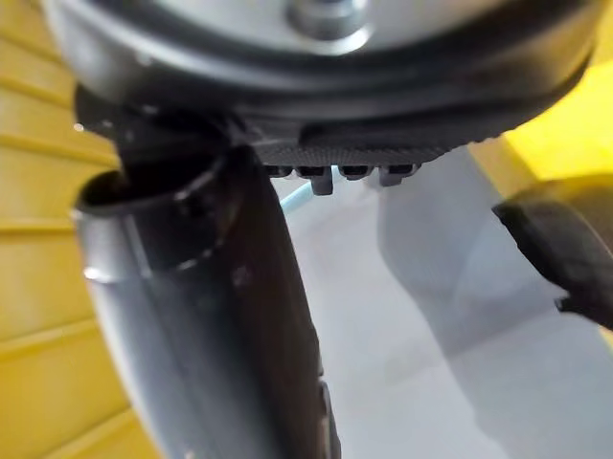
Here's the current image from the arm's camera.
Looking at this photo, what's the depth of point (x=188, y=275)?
About 5.0cm

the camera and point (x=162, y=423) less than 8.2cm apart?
Yes

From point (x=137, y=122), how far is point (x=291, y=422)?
About 7.3cm

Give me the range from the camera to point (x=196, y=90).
About 5.2cm

